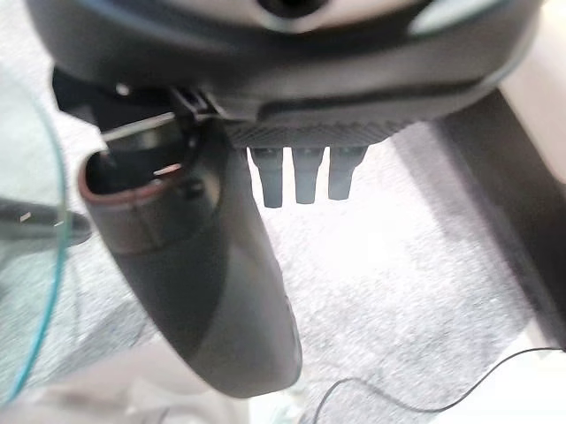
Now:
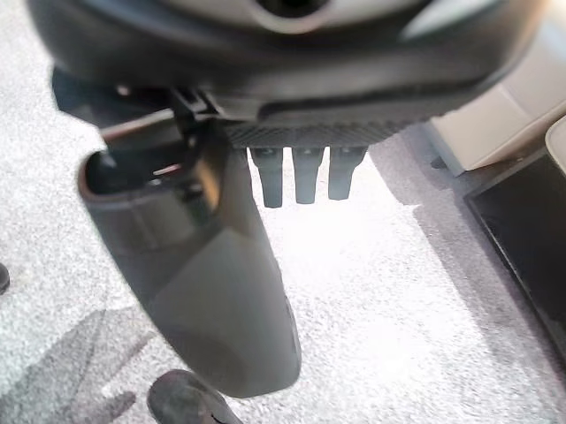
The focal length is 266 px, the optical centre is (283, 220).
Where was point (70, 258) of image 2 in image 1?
hidden
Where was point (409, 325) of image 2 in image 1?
[374, 224]
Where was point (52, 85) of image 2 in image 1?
on the gripper
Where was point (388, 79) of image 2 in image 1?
on the gripper
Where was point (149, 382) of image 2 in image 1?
hidden
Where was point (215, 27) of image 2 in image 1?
on the gripper
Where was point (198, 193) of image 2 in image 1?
on the gripper
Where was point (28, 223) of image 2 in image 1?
hidden
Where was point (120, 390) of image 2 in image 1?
hidden
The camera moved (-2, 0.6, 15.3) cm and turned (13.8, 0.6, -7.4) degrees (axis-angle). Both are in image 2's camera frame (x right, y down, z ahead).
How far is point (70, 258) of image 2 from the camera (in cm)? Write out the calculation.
Same point in image 1: hidden, so can't triangulate
Estimated depth ≈ 43.8 cm
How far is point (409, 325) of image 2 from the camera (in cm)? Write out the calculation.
Same point in image 1: (374, 224)
Lens distortion: small
Corrected for the turn = (374, 224) rotated by (-13.8, -0.6, 7.4) degrees = (369, 301)
Disparity in x = 369 - 409 = -40 px
Pixels from centre = 369 - 283 = 86 px
Depth = (focal length × move right - pixels from centre × move ahead) / disparity = (266 × (-2) - 86 × 15.3) / (-40) = (-532 - 1315.8) / (-40) = -1847.8 / (-40) = 46.2 cm
